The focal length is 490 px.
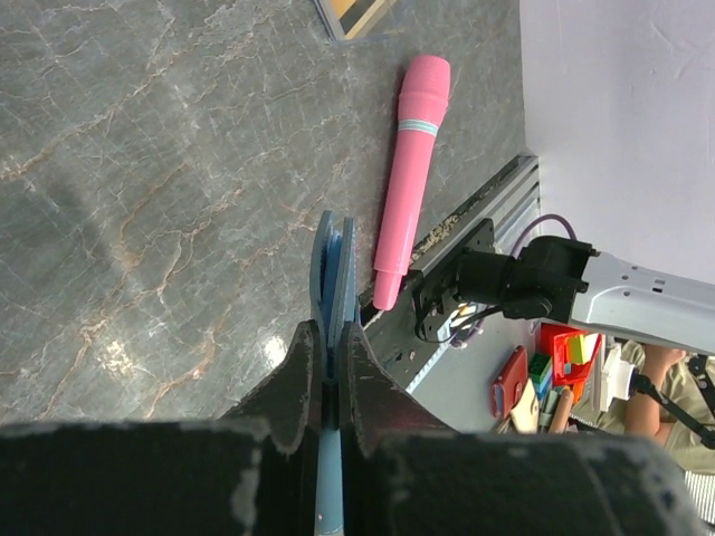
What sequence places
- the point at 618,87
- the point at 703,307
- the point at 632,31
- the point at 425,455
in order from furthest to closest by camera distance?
the point at 618,87 → the point at 632,31 → the point at 703,307 → the point at 425,455

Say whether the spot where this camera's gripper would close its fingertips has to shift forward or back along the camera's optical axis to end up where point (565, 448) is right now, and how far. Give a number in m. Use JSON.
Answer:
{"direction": "back", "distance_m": 0.116}

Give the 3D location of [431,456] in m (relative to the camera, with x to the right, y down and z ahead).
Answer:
(0.005, 0.012, 0.032)

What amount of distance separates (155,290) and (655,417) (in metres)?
1.636

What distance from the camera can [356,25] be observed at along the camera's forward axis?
0.384m

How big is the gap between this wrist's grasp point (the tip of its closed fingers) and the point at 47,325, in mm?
179

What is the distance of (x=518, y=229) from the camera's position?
2.523 feet

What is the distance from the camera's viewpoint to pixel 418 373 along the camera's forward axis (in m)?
0.565

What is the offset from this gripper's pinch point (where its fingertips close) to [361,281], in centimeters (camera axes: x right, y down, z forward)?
(1.1, -0.6, 30.9)

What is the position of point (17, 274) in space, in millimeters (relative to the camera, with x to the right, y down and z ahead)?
(-167, 3, 229)

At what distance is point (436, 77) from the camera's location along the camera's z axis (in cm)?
43.7

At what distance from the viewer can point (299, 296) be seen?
39.2cm

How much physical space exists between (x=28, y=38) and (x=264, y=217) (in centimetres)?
17.2

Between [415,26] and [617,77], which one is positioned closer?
[415,26]

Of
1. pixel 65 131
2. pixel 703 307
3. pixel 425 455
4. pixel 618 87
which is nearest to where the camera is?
pixel 425 455

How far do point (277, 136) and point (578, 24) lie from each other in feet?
1.753

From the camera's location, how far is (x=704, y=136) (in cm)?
65.8

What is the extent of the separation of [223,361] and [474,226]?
40.0 cm

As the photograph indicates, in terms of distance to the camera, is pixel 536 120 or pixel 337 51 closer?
pixel 337 51

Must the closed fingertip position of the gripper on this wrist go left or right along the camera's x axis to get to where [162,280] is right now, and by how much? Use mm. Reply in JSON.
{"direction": "left", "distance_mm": 112}

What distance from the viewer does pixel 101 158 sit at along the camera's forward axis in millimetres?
253

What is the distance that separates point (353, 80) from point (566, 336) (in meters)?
0.698

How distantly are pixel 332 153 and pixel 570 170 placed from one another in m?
0.524

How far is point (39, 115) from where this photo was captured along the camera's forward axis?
227 mm

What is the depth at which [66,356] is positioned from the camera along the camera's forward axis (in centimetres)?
25.3

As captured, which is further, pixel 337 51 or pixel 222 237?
pixel 337 51

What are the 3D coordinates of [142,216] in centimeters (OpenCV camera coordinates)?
(-12.5, -3.0, 27.6)
